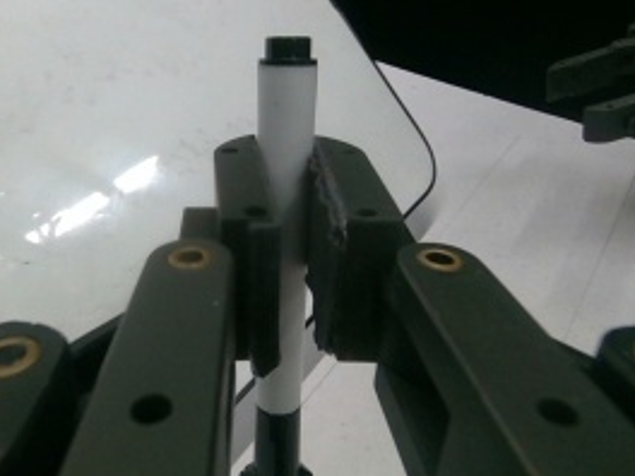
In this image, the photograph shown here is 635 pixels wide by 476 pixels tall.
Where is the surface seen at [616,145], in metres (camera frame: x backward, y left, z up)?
(-0.495, -0.261, 0.082)

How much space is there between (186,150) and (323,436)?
0.495ft

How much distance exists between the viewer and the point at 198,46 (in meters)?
0.269

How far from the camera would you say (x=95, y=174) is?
0.694 feet

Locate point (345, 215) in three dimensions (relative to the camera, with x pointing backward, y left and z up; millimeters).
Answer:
(-83, -4, 4)

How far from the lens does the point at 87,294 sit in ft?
0.640

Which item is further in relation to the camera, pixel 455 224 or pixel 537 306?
pixel 455 224

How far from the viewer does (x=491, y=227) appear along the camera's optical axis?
0.384 meters

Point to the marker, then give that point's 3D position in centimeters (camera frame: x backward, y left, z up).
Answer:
(282, 123), at (-9.9, 0.7, 2.2)

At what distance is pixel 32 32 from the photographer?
21.2 cm

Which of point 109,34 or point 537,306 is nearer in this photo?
point 109,34

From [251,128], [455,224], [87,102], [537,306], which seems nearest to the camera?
[87,102]

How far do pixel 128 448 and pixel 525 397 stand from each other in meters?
0.040

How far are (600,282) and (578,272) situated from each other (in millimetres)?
13

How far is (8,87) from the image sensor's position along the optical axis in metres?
0.198

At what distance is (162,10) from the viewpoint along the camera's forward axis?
0.855 feet

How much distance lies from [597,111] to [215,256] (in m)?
0.299

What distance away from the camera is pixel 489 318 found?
0.068m
